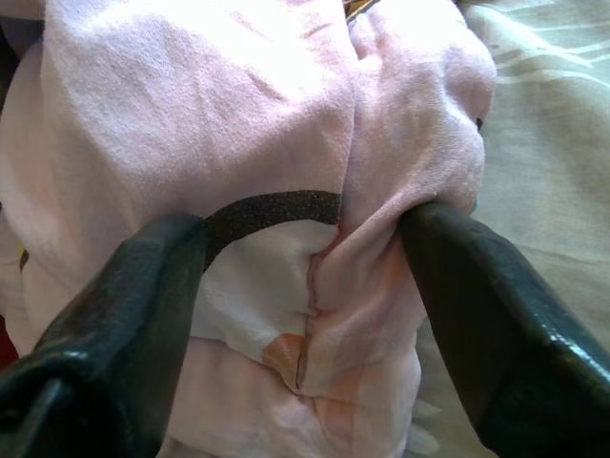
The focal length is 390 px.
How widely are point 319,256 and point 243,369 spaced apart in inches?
2.11

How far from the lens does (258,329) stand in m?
0.120

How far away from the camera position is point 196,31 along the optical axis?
3.56 inches

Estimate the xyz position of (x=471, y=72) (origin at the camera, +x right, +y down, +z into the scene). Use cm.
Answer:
(4.4, -4.0, 9.8)

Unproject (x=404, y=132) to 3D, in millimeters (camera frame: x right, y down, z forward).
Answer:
(26, -23, 94)

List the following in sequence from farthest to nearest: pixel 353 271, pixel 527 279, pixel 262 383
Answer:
pixel 262 383 → pixel 353 271 → pixel 527 279

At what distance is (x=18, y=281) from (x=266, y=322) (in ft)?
0.326

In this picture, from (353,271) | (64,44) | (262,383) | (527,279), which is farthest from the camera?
(262,383)

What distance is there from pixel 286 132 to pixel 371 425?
0.312 feet

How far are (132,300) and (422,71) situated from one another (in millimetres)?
83

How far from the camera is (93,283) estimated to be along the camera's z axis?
0.062m

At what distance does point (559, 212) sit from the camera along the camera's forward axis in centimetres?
11.8

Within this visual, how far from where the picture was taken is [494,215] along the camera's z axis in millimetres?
125

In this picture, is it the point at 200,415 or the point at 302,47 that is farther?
the point at 200,415

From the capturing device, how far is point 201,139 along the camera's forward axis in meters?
0.087

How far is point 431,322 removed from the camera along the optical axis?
0.295 feet

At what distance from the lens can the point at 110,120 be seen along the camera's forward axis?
8.5cm

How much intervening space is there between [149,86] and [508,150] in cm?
11.6

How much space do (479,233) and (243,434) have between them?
0.346 ft

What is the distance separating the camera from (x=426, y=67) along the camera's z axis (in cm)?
9.4

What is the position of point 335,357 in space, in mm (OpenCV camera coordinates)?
(11, 40, 115)

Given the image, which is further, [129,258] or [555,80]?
[555,80]

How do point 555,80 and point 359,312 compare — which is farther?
point 555,80
